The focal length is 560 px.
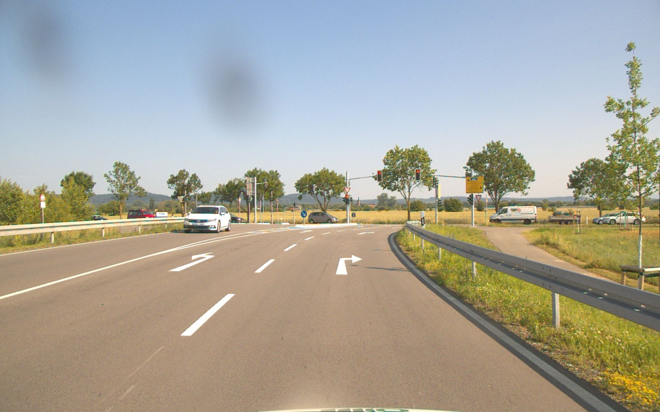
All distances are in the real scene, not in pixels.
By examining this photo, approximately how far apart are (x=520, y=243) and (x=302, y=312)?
37321 millimetres

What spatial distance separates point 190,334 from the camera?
21.0 feet

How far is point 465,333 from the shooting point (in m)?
6.59

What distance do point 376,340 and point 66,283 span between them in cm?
688

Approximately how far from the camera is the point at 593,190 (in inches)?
445

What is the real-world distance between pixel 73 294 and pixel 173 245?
10790 mm

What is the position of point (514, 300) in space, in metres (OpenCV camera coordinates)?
(2.66, 1.38, 8.23)

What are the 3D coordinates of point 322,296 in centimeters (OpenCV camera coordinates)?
(-21, 148, 923)

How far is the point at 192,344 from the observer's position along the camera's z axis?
6.00 m

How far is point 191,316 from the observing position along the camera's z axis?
295 inches

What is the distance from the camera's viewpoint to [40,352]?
221 inches

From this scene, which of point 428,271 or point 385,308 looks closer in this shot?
point 385,308

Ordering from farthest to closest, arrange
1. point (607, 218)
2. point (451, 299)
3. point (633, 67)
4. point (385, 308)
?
point (607, 218) → point (633, 67) → point (451, 299) → point (385, 308)

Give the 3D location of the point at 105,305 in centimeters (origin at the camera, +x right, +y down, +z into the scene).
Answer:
(-340, 144, 821)

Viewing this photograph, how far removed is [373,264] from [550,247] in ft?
92.7

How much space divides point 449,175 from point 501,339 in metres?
57.9

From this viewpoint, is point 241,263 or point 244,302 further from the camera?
point 241,263

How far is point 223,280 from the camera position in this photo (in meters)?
11.0

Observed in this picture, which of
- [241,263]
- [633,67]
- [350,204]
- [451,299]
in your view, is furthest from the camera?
[350,204]

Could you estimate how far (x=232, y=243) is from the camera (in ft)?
69.5

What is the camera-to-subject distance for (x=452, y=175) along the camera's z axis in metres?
63.0

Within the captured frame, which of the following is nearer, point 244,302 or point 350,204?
point 244,302

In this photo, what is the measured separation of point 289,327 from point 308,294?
2.68m
